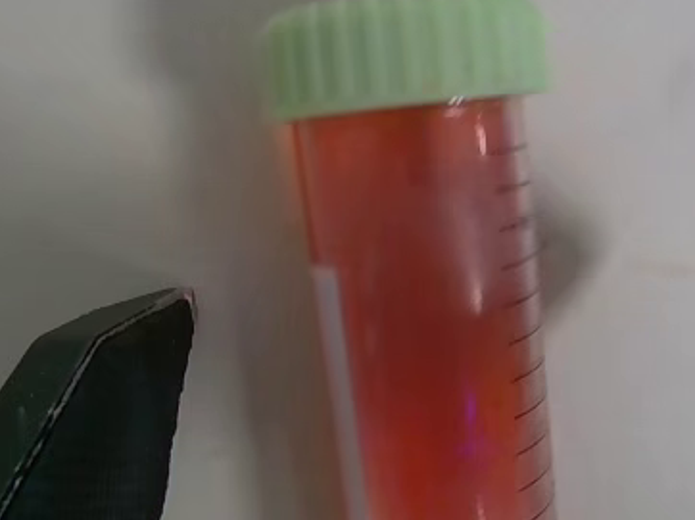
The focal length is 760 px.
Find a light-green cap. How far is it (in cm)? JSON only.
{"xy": [398, 47], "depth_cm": 8.9}
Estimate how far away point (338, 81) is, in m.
0.090
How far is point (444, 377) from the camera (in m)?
0.098
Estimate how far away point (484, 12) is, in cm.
9.2
